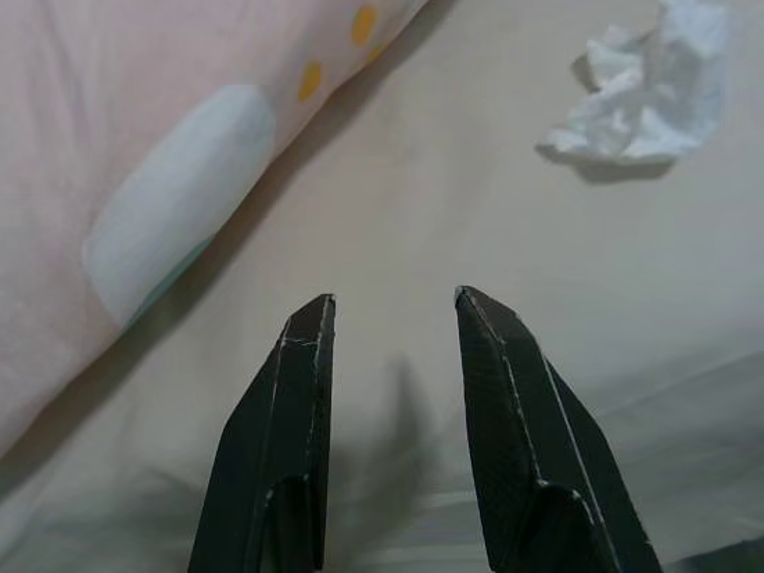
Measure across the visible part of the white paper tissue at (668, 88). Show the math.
True span: about 5.1 cm
Edges: (587, 52), (722, 113)
Apparent span = sqrt((722 - 587)^2 + (113 - 52)^2) = 148 px
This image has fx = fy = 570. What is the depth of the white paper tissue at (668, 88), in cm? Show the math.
Depth = focal length * true span / apparent span = 570 * 5.1 / 148 = 19.6 cm
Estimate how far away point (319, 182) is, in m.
0.197
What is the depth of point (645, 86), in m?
0.184
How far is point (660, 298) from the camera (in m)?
0.158
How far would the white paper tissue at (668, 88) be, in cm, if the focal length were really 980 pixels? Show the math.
Depth = focal length * true span / apparent span = 980 * 5.1 / 148 = 33.8 cm
